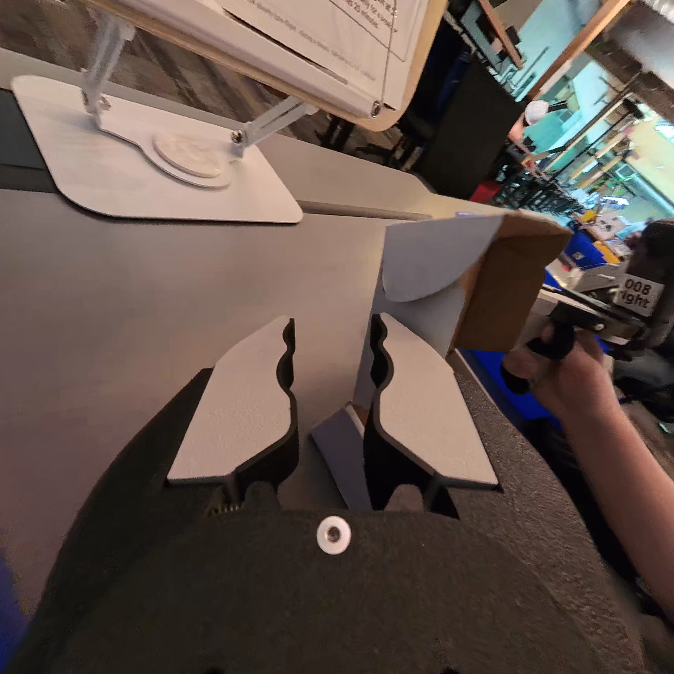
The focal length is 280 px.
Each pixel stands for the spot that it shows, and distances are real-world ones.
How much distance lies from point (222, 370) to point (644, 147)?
25.120 feet

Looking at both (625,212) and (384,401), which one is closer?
(384,401)

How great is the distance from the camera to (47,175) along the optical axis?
0.675ft

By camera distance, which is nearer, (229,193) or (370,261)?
(229,193)

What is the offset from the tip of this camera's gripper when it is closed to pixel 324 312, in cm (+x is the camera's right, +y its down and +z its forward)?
(-1.1, -1.6, 14.1)

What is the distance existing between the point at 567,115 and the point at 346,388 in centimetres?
729.3

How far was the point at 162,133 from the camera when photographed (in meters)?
0.281

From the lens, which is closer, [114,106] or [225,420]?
[225,420]

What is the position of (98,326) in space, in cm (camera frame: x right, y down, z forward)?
(-14.5, -0.6, 17.2)

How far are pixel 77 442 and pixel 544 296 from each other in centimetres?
32.1

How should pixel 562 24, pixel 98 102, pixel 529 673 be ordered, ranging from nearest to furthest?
pixel 529 673 → pixel 98 102 → pixel 562 24

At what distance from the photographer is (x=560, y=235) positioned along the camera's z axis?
0.427 ft

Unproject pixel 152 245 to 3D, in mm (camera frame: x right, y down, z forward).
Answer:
(-144, -72, 221)

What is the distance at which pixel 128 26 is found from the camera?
6.25 inches

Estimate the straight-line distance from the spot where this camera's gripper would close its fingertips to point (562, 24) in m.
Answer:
7.222

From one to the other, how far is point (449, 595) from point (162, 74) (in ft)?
8.419

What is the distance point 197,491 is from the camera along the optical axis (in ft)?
0.195

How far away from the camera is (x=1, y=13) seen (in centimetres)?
128.1

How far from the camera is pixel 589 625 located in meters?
0.043

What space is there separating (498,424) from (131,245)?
257 mm

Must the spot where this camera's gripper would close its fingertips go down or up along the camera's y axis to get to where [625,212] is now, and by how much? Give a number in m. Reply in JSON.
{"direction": "up", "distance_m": 2.075}

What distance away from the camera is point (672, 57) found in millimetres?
3902

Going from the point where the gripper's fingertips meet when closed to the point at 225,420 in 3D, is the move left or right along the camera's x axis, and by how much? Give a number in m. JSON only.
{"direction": "left", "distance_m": 0.028}

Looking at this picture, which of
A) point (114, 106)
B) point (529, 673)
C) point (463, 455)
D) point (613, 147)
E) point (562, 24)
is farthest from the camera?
point (613, 147)

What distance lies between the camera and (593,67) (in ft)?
15.614

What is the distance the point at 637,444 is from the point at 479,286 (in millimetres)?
277

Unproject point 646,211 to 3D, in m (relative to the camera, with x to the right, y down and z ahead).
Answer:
(5.195, -2.109, 4.752)
